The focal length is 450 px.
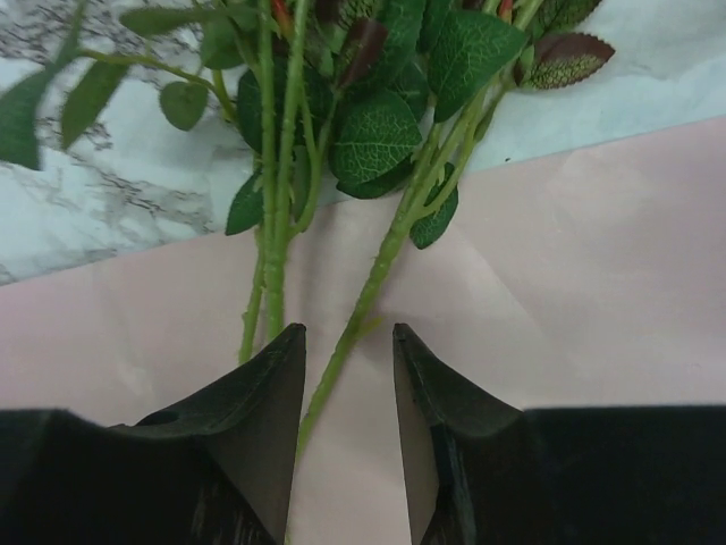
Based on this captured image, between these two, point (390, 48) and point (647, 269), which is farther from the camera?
point (647, 269)

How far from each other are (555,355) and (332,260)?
0.311 ft

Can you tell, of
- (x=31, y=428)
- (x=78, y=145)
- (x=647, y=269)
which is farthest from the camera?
(x=78, y=145)

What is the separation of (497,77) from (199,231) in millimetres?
132

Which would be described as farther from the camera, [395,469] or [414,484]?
[395,469]

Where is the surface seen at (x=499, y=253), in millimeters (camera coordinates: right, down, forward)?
(50, -8, 168)

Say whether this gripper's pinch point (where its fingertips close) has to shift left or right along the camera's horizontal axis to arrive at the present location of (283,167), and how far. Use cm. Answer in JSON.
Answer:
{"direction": "left", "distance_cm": 2.1}

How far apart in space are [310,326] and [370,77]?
9.9 cm

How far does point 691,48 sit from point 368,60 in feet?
0.348

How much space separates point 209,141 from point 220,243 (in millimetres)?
42

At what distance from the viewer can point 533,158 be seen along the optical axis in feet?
0.522

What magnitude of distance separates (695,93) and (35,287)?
28.5cm

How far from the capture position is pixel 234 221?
0.544 ft

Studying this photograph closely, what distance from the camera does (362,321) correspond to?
18.0cm

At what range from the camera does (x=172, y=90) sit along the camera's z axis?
0.161 metres

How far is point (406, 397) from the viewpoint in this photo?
0.102m

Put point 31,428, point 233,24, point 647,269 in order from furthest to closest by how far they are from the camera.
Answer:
point 647,269 → point 233,24 → point 31,428

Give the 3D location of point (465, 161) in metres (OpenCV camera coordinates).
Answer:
(0.036, -0.040, 0.159)

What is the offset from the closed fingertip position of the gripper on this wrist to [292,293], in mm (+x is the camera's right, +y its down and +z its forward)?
(-25, -12, 37)

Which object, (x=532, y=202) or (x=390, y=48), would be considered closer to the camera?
(x=390, y=48)

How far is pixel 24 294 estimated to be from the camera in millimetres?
215

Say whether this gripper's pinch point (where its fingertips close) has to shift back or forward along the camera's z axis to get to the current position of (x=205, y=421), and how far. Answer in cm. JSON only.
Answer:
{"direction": "back", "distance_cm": 7.8}

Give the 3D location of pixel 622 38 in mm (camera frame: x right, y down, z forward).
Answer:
(85, -79, 147)

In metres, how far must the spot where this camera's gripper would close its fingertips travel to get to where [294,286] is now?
0.046

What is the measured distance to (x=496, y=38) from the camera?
0.431 ft

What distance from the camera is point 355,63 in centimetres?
13.6

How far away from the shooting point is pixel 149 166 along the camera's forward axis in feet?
0.619
